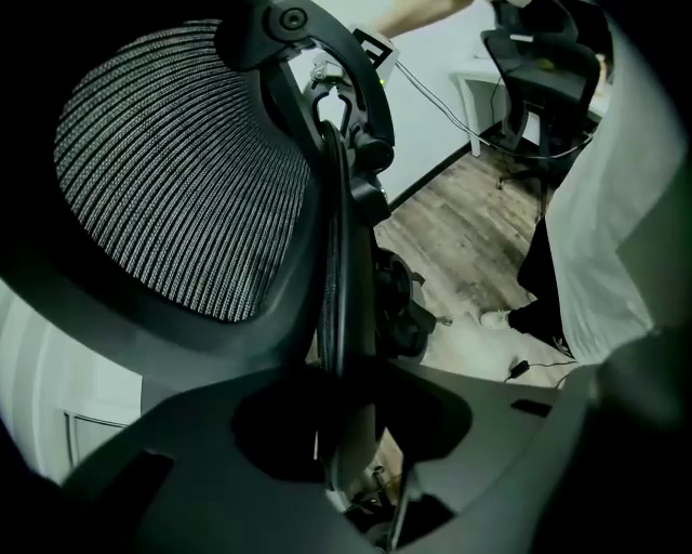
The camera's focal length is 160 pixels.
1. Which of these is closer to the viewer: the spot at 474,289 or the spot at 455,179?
spot at 474,289
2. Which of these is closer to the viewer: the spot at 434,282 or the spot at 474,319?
spot at 474,319
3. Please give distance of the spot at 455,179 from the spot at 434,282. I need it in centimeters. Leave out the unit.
88.6
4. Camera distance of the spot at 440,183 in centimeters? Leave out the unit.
112.4
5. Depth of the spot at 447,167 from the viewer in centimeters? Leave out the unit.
111.1
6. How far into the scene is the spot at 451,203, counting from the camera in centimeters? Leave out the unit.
103.7
